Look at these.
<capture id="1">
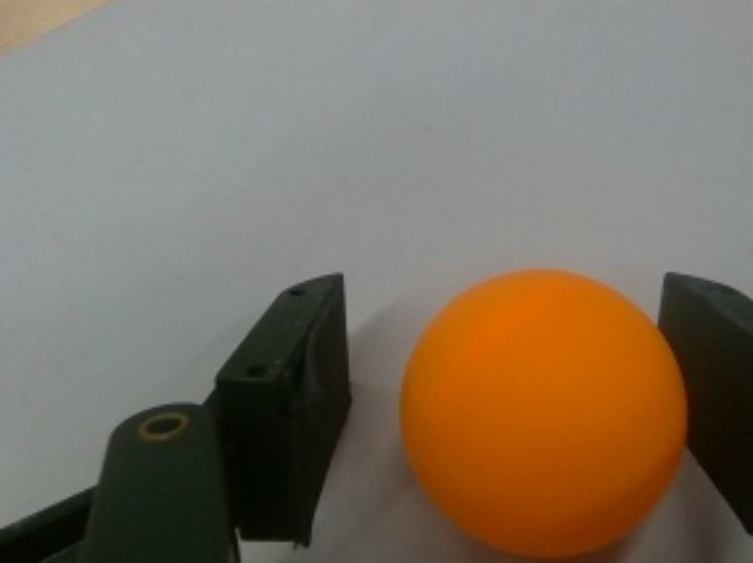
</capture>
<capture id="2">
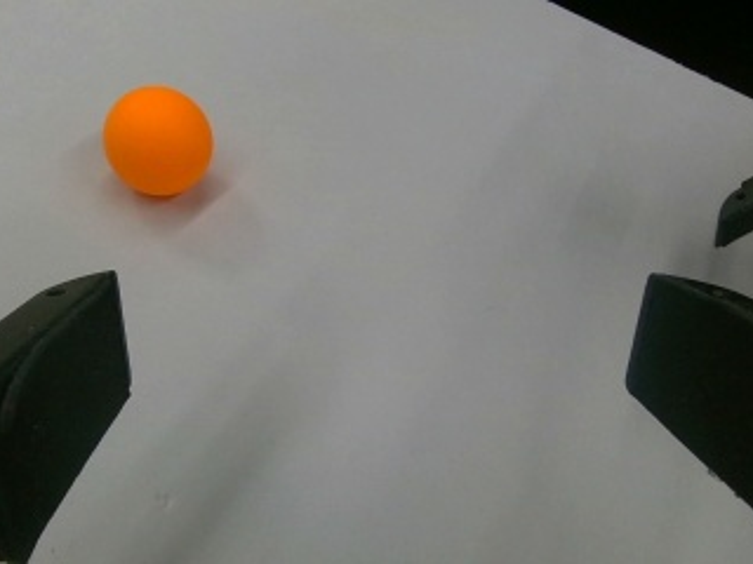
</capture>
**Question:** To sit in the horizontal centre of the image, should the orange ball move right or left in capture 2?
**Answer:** Right.

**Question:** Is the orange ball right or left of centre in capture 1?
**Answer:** Right.

